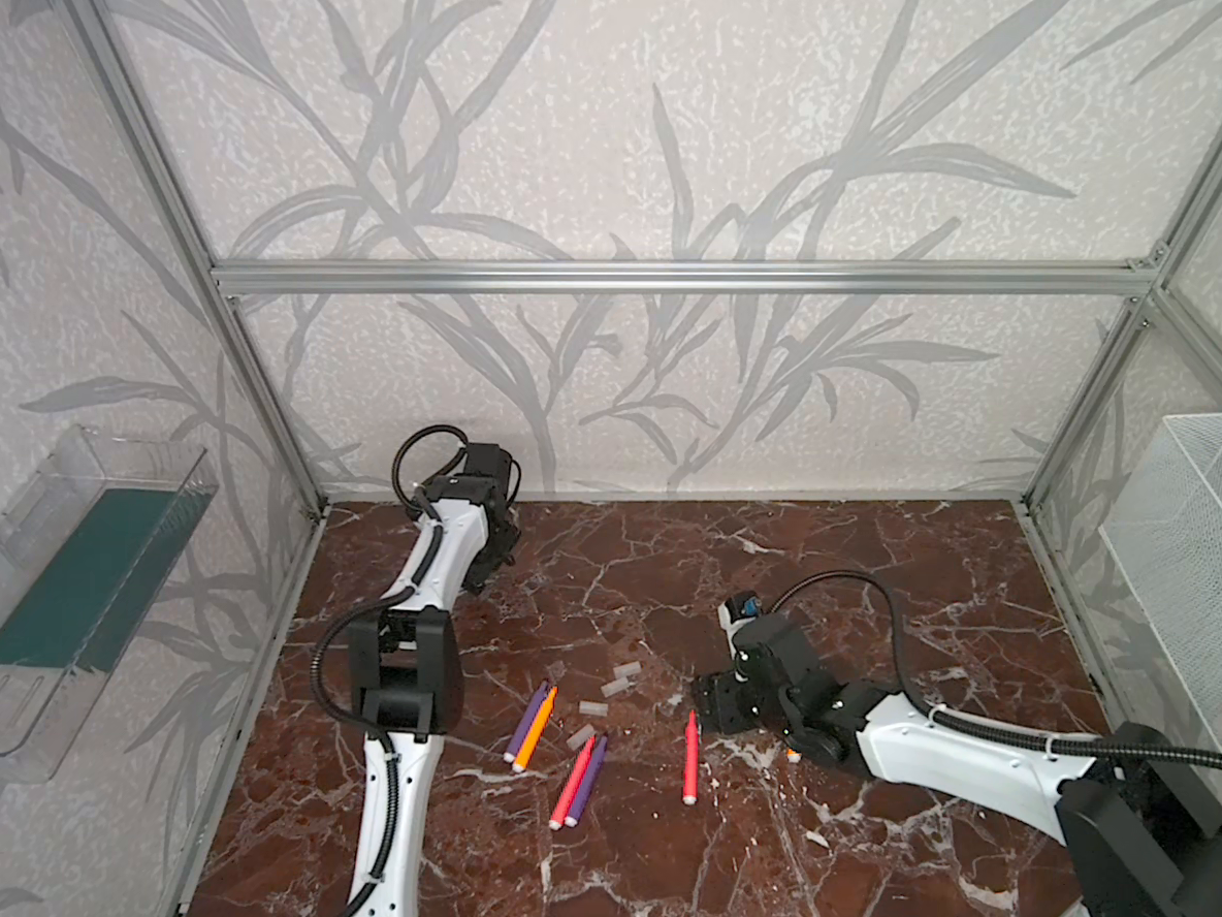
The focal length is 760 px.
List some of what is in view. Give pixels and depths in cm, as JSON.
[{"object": "aluminium frame crossbar", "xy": [1112, 280], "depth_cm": 96.9}]
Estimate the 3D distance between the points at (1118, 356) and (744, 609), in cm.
68.0
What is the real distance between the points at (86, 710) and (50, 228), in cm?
47.2
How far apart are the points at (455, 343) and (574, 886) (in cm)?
72.5
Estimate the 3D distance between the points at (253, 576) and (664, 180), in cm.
79.3
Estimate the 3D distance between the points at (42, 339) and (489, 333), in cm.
50.0
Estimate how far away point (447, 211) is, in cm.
92.1
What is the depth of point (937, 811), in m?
0.908
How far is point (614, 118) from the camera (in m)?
0.848
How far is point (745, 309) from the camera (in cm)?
103.1
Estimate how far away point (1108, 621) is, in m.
1.109
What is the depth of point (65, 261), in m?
0.752
